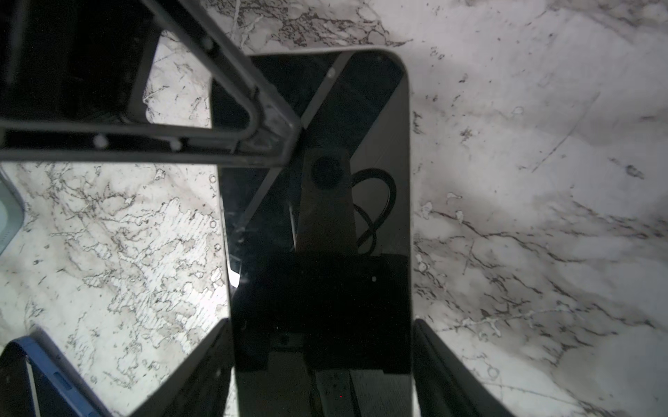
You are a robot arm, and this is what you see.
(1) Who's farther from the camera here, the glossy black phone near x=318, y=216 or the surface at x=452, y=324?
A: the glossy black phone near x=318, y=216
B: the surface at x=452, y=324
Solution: B: the surface at x=452, y=324
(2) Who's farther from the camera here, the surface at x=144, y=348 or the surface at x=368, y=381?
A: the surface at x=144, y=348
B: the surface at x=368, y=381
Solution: A: the surface at x=144, y=348
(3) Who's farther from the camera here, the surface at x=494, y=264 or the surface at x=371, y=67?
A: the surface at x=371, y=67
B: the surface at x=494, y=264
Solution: B: the surface at x=494, y=264
